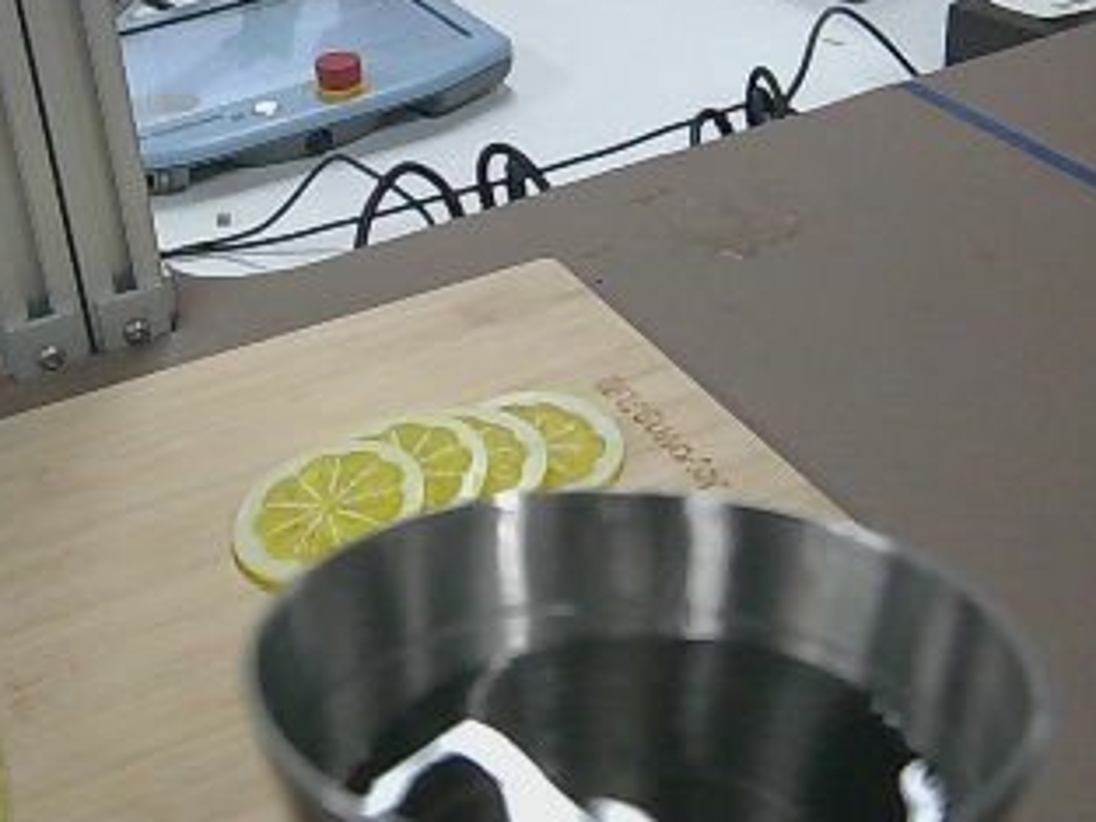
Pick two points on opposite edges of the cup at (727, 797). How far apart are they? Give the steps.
Physical span ≈ 4.2 cm
Edge pixels: (288, 797), (1013, 797)
Span in the image = 1013 - 288 = 725 px
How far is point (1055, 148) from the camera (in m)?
0.701
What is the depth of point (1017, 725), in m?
0.104
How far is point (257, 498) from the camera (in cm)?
49.0
